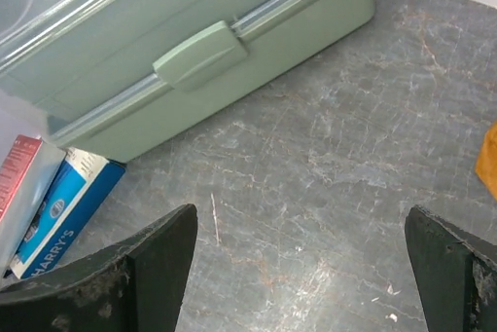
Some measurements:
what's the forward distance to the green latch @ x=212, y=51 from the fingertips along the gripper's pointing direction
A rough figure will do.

Roughly 28 cm ahead of the tips.

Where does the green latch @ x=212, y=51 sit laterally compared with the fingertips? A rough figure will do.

Best guess: 9 cm left.

